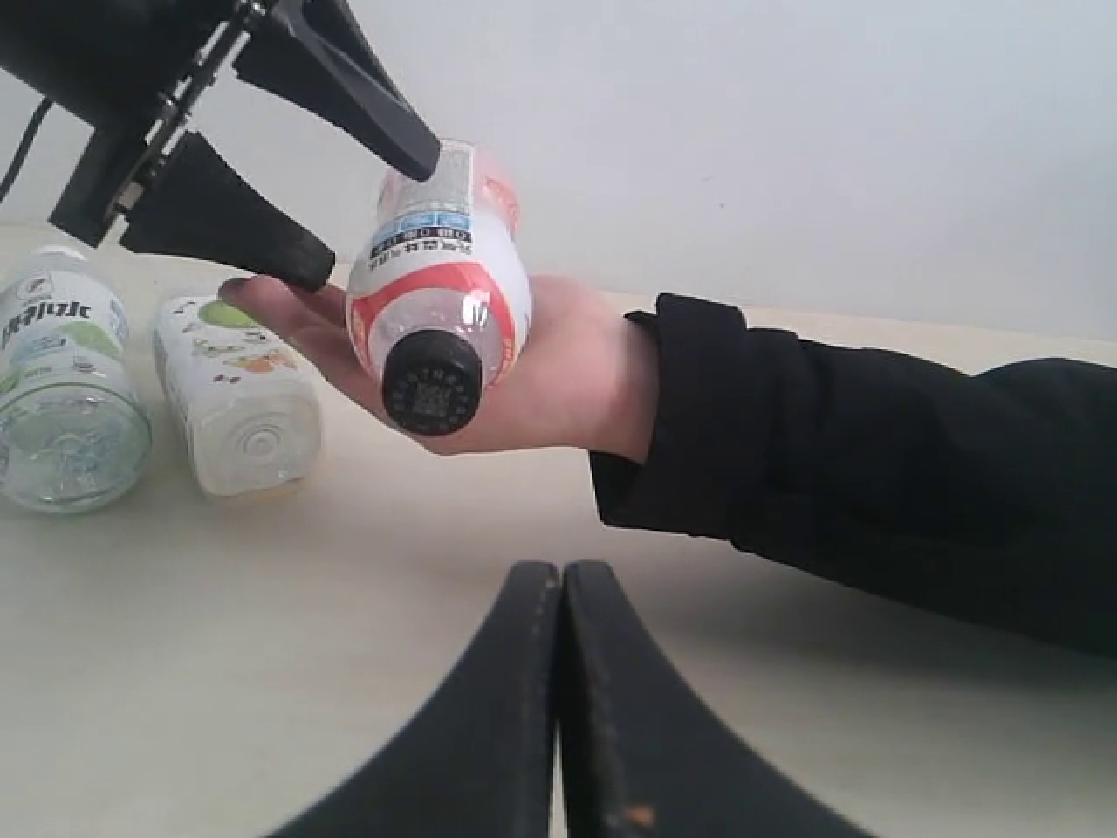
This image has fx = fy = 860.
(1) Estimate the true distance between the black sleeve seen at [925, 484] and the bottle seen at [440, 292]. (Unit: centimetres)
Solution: approx. 17.6 cm
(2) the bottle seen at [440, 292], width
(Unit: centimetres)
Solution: approx. 5.3 cm
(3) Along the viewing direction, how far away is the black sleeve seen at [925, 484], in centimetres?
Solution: approx. 29.1 cm
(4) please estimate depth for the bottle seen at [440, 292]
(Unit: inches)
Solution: approx. 9.1 in
